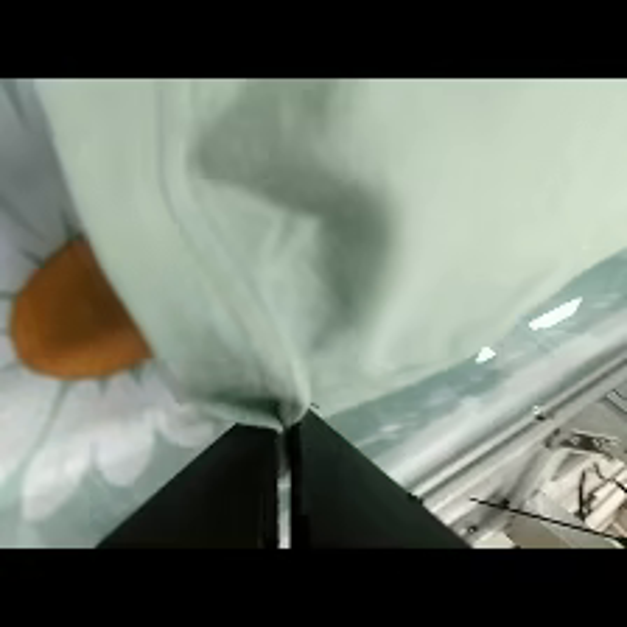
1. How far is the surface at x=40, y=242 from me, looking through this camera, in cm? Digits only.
11.4
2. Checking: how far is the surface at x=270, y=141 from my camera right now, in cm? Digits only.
13.4
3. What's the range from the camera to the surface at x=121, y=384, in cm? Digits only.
14.8
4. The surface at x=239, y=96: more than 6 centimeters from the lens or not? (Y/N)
Y
